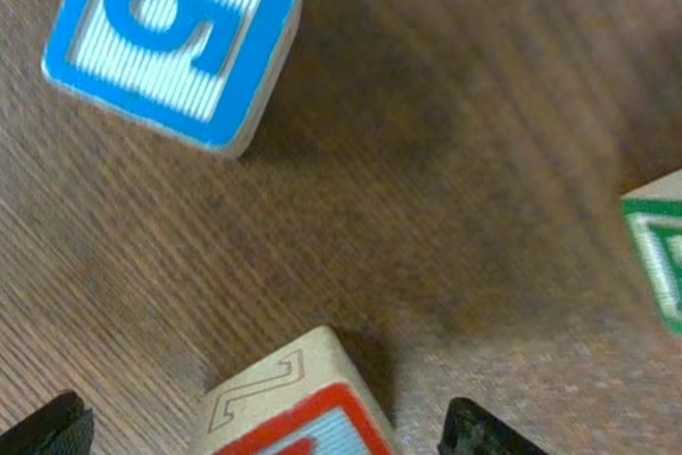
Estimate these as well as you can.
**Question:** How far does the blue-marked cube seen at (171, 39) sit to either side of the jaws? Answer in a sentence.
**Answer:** The horizontal offset in the image from the tool tip to the blue-marked cube seen at (171, 39) is 1.3 centimeters to the left.

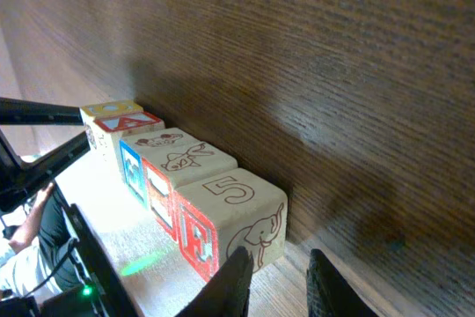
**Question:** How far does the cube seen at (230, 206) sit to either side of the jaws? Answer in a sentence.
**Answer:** The horizontal offset in the image from the tool tip to the cube seen at (230, 206) is 1.5 centimeters to the left.

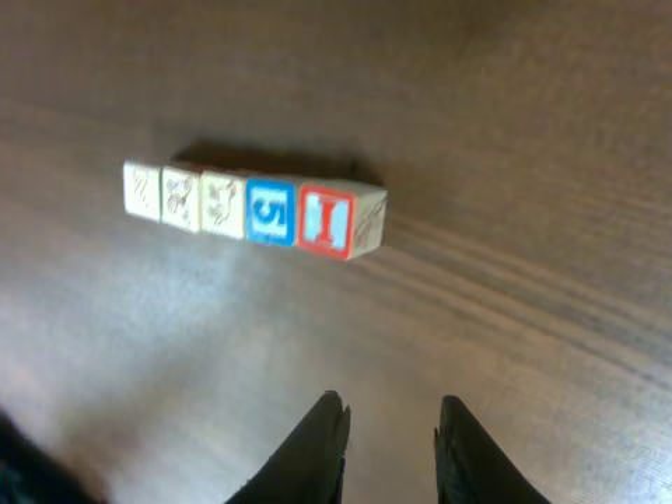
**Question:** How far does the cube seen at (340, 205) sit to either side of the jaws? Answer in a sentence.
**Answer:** The horizontal offset in the image from the tool tip to the cube seen at (340, 205) is 2.1 centimeters to the left.

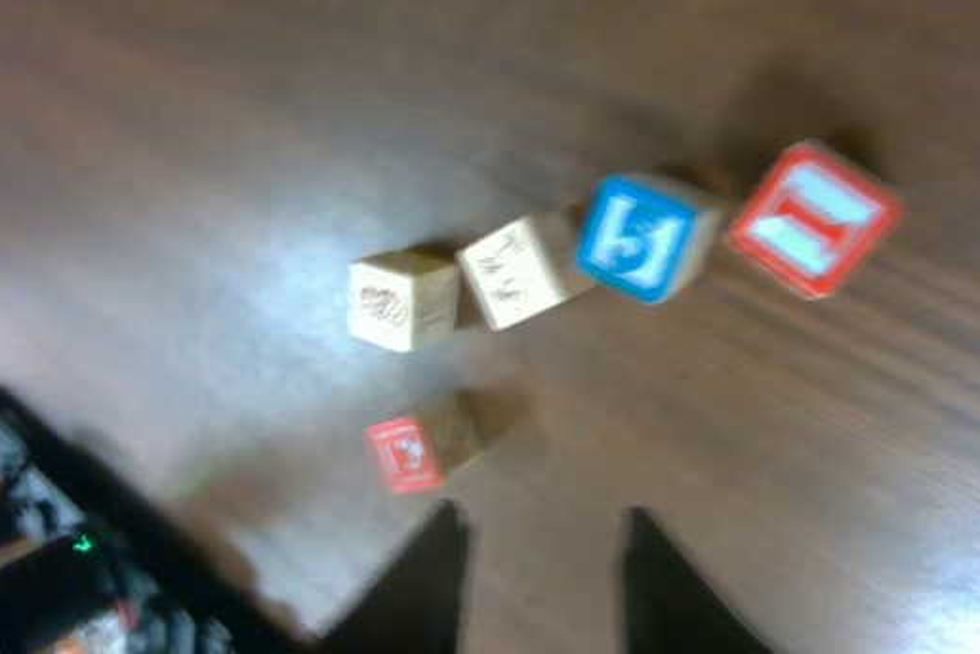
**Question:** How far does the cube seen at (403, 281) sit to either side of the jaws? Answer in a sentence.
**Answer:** The horizontal offset in the image from the tool tip to the cube seen at (403, 281) is 5.1 centimeters to the left.

